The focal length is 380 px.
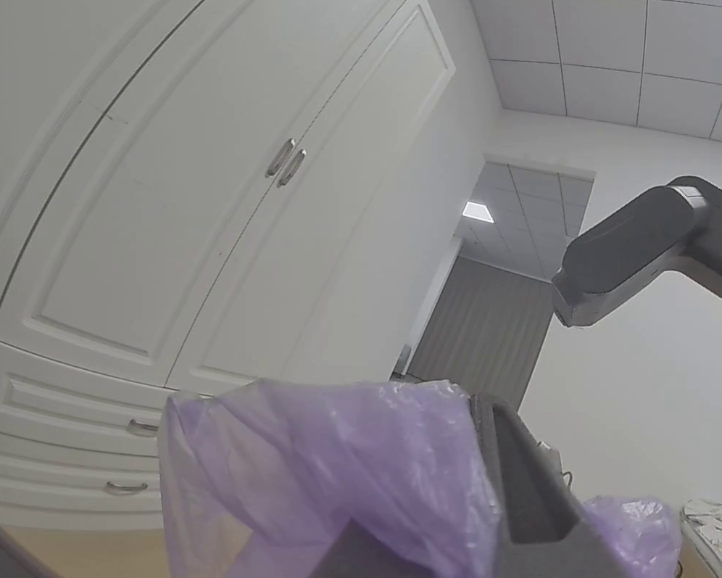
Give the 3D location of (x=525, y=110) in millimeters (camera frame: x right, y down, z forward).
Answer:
(1373, -1518, 2762)

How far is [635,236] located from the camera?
16.1 centimetres

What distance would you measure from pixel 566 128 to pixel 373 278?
6.476 feet

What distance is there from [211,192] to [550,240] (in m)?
5.078

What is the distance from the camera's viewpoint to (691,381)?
65.88 inches

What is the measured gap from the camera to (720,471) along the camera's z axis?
1.466 m

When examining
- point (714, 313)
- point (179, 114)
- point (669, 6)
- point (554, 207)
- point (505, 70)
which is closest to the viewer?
point (179, 114)

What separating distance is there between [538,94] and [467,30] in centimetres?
83.7

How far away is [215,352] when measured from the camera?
95.8 centimetres

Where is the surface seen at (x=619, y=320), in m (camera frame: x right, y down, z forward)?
(1.553, 0.264, 1.980)

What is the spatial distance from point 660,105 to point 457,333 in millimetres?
4908

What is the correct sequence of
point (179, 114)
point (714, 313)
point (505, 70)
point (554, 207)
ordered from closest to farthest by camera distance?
point (179, 114) → point (714, 313) → point (505, 70) → point (554, 207)

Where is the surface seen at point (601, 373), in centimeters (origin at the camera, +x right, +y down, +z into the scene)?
(140.9, 57.8, 199.6)

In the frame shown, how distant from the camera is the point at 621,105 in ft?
6.802

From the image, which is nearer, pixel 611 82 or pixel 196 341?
pixel 196 341

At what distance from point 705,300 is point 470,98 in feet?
7.078

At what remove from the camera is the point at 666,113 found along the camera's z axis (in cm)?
187.2

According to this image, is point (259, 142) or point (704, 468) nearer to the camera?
point (259, 142)

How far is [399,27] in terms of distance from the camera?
0.974 metres

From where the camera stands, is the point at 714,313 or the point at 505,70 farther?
the point at 505,70

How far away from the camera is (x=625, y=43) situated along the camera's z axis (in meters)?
1.575

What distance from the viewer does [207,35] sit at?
633 millimetres

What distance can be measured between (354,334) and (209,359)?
4.692ft
